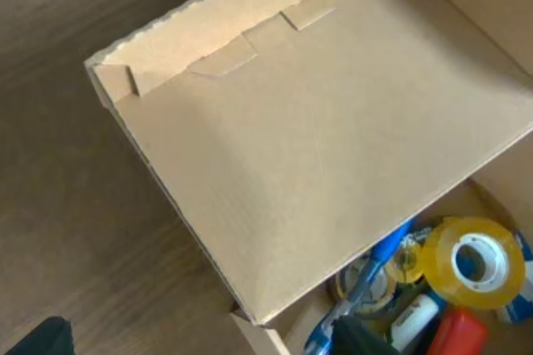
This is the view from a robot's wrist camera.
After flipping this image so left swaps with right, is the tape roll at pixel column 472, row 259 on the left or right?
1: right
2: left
2
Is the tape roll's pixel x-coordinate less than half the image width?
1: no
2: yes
1
